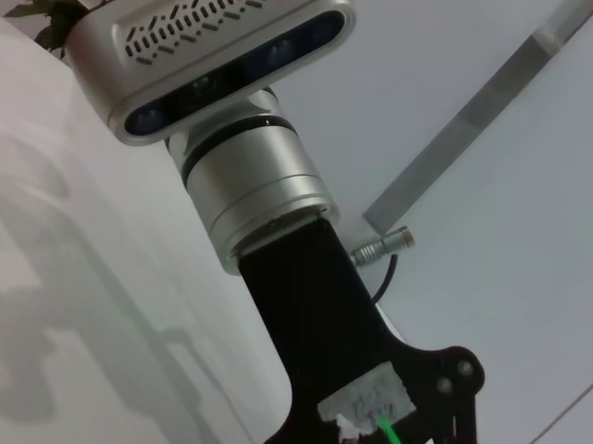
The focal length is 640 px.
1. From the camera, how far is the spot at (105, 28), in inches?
around 8.1 in
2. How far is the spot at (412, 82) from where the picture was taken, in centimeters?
around 88.2 cm
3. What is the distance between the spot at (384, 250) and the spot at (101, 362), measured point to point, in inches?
around 5.2 in
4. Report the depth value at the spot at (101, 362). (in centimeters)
around 28.3 cm
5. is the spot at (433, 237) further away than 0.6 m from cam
yep
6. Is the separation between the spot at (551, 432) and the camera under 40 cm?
nope
